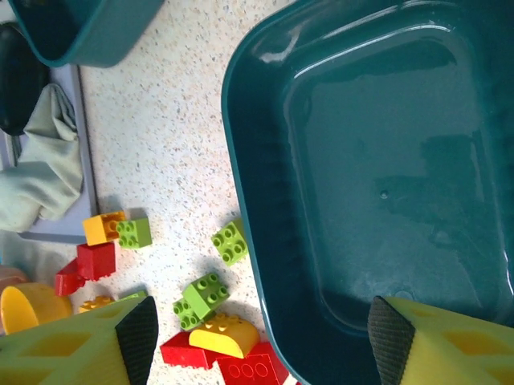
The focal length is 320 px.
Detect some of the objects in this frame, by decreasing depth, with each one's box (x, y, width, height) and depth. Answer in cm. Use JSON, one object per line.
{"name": "yellow cup", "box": [0, 282, 72, 52], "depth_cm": 47.1}
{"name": "gray plastic tray", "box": [0, 65, 98, 180], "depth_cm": 44.1}
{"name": "black computer mouse", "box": [0, 22, 49, 114], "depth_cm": 42.2}
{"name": "gray cloth", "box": [0, 84, 83, 148], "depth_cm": 40.1}
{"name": "red toy brick", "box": [55, 258, 30, 38], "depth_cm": 39.0}
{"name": "red toy brick", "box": [77, 242, 39, 39], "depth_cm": 37.6}
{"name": "yellow toy brick", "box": [83, 211, 43, 35], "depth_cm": 35.3}
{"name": "green toy brick", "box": [116, 218, 36, 31], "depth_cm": 34.4}
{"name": "green toy brick", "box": [173, 298, 29, 32], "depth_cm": 32.1}
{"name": "red toy brick", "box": [161, 332, 65, 37], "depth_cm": 31.6}
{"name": "green toy brick", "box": [182, 274, 47, 45], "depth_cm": 29.5}
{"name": "yellow toy brick", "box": [190, 313, 69, 46], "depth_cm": 28.2}
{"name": "green toy brick", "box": [211, 218, 37, 48], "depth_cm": 28.1}
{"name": "teal plastic bin", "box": [9, 0, 155, 67], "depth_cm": 28.0}
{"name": "red toy brick", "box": [217, 342, 72, 43], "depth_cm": 27.8}
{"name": "teal plastic bin", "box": [222, 0, 292, 385], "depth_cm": 22.6}

